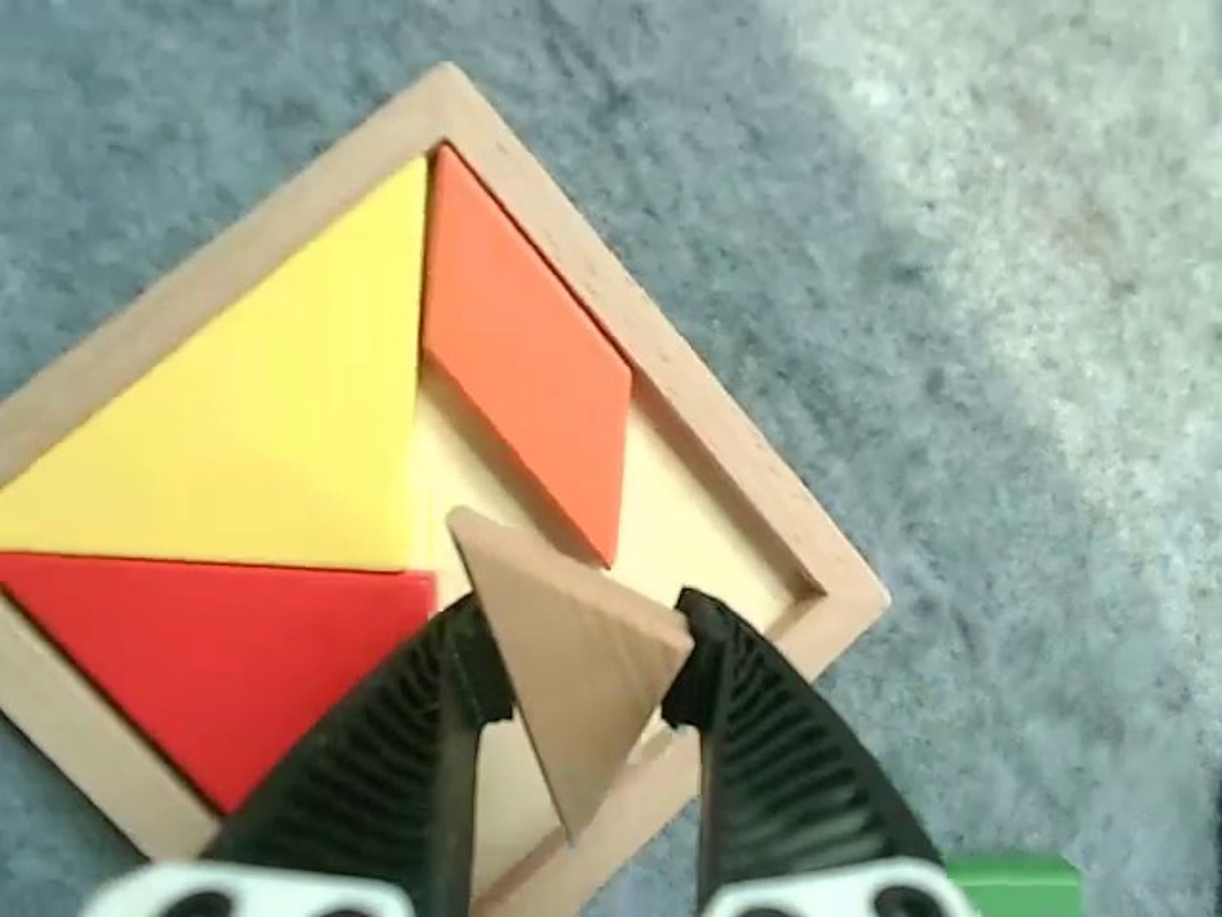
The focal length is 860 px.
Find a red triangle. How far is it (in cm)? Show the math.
Position in the image: (222, 658)
Opposite edges: (206, 794), (218, 563)
Apparent span = sqrt((218 - 206)**2 + (794 - 563)**2) = 231 px
Actual span ~ 3.7 cm
Depth = focal length * actual span / apparent span = 860 * 3.7 / 231 = 13.8 cm
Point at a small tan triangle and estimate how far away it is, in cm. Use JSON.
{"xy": [592, 650], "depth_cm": 10.9}
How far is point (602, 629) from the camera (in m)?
0.108
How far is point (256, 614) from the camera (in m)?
0.137
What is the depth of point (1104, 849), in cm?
17.6
